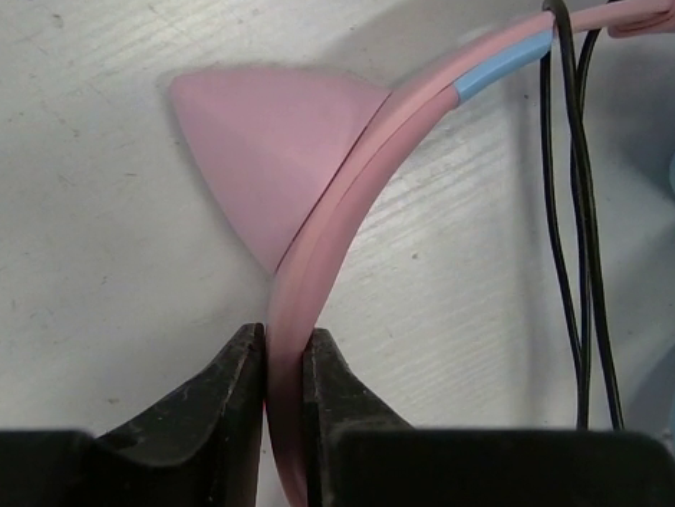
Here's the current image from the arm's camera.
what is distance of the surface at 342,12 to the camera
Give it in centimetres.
The surface at 342,12 appears at a camera distance of 14.3 centimetres.

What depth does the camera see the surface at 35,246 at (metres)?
In camera coordinates, the surface at 35,246 has a depth of 0.138 metres.

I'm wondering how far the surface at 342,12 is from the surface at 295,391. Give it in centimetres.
From the surface at 295,391 to the surface at 342,12 it is 9.4 centimetres.

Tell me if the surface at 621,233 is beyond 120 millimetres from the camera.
yes

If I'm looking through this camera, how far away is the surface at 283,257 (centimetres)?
The surface at 283,257 sits 13.4 centimetres from the camera.

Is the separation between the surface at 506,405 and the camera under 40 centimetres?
yes

